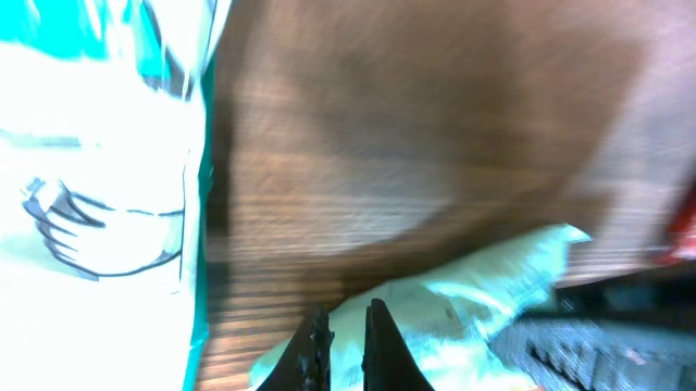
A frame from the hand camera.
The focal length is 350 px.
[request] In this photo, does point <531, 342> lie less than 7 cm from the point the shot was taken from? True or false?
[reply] false
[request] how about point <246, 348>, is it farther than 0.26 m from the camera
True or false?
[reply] false
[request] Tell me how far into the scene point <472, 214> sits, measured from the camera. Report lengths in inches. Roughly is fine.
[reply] ~5 in
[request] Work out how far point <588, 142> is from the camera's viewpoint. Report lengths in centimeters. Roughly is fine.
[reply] ~14 cm
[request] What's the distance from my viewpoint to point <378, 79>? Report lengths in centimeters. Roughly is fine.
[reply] ~10 cm
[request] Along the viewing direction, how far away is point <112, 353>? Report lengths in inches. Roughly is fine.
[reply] ~4 in
